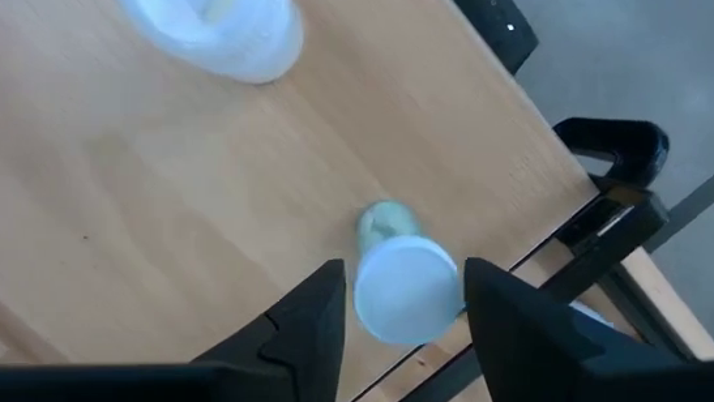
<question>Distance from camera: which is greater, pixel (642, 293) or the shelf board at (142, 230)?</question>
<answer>Pixel (642, 293).</answer>
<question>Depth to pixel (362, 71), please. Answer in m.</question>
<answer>Approx. 0.152 m.</answer>
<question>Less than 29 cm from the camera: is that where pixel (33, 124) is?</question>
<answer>Yes.</answer>
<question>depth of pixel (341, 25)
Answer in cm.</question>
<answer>Approx. 14.9 cm.</answer>
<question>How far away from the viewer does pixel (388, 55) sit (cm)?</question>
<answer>Approx. 15.1 cm.</answer>
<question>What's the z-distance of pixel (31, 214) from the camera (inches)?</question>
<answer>Approx. 6.1 in.</answer>
